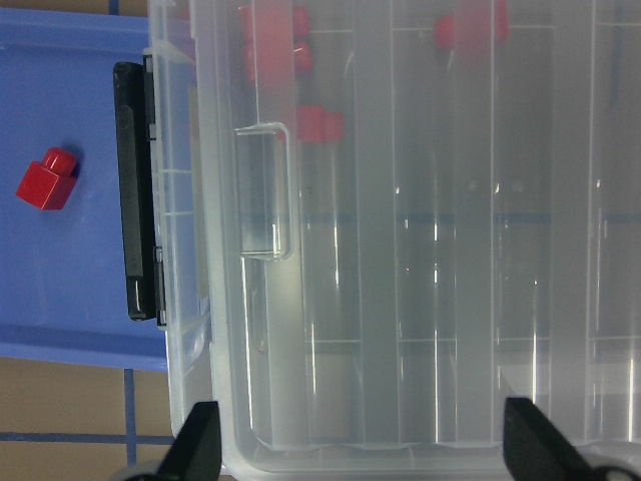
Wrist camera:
Input: Who is nearer to the camera, pixel x=144, y=274 or pixel x=5, y=253?
a) pixel x=5, y=253 b) pixel x=144, y=274
Output: b) pixel x=144, y=274
Input: Next, the distance between pixel x=135, y=343 and pixel x=102, y=138.
a) 2.5 centimeters b) 10.1 centimeters c) 20.3 centimeters d) 5.0 centimeters
Output: c) 20.3 centimeters
Input: distance from camera to pixel x=135, y=343?
a) 45.9 centimeters b) 78.7 centimeters
Output: a) 45.9 centimeters
Input: From where this photo was taken, how far away is pixel x=80, y=261?
a) 9.9 centimeters b) 46.2 centimeters c) 21.3 centimeters d) 100.0 centimeters
Output: b) 46.2 centimeters
Input: distance pixel x=45, y=59 and pixel x=80, y=261
a) 19.6 centimeters b) 12.1 centimeters
Output: a) 19.6 centimeters
